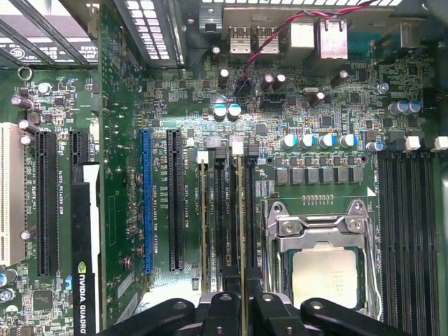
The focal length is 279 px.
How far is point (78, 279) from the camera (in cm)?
11.2
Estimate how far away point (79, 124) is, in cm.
18.1
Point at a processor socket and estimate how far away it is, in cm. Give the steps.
Location: (323, 269)
Edges: (293, 275), (357, 275)
Apparent span = 357 − 293 = 64 px
Real span ≈ 4.3 cm
Distance = focal length × real span ÷ apparent span = 279 × 4.3 ÷ 64 = 18.7 cm
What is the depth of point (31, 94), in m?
0.180
